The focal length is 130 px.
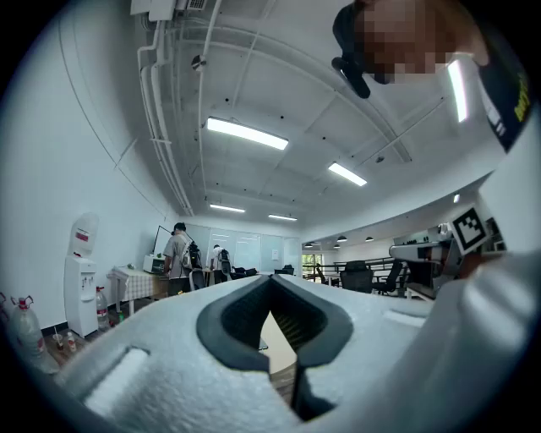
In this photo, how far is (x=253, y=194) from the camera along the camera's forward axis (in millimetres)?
4835

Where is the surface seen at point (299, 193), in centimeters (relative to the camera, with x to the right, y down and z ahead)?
(115.5, -77.7, 479.6)

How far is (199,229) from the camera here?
4.621 metres

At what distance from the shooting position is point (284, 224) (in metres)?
6.154

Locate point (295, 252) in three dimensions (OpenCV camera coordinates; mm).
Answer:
(1235, 1870, 5891)

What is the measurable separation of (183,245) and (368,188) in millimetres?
4988

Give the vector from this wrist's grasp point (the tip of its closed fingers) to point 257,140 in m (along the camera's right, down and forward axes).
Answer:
(-0.184, -1.108, 1.593)

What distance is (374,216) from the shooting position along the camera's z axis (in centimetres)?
316.2

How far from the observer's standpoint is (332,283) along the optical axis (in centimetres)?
363.2

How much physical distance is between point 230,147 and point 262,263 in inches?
173.56

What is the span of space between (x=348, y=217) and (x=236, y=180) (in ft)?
13.351

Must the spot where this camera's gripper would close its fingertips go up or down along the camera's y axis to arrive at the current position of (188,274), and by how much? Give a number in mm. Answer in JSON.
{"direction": "down", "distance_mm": 834}

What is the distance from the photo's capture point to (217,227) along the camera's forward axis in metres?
4.933

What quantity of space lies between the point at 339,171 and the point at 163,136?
10.071 ft

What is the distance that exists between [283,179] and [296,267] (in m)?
4.046

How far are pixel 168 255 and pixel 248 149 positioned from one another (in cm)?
278.4

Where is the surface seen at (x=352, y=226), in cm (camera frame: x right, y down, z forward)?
(275.9, 42.6, 378.5)

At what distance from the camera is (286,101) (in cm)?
178.4

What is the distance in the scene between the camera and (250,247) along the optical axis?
204.17 inches

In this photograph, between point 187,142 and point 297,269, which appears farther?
point 297,269

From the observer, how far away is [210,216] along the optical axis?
4.957 metres

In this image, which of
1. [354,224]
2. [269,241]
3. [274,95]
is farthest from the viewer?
[269,241]

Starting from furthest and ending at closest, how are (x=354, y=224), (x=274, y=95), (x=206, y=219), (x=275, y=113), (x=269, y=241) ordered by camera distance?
(x=269, y=241) → (x=206, y=219) → (x=354, y=224) → (x=275, y=113) → (x=274, y=95)

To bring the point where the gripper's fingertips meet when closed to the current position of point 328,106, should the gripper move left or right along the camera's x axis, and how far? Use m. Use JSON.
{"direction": "right", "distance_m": 1.051}

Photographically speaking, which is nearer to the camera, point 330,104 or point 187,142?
point 330,104

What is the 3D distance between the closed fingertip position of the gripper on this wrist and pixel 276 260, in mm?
5680

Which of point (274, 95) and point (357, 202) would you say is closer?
point (274, 95)
